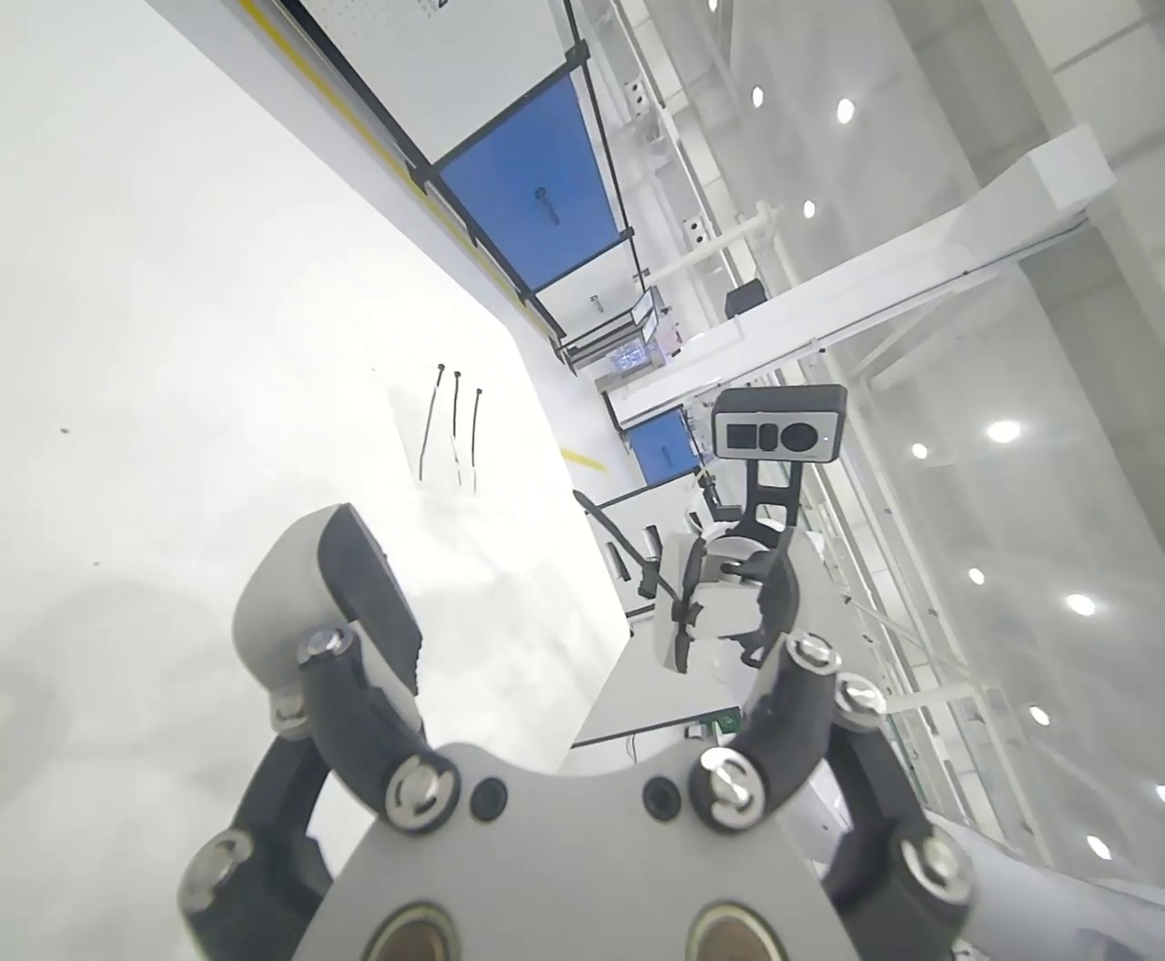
Before I do anything, I need to know how wide the small grey box located at (x=754, y=421) is. Report lengths in inches. Reply in plain English.
Answer: The width across the small grey box located at (x=754, y=421) works out to 1.7 inches.
Let me know the depth of the small grey box located at (x=754, y=421). Report lengths in inches. Reply in plain English.
Answer: Along the camera's viewing axis, the small grey box located at (x=754, y=421) is 9.8 inches out.
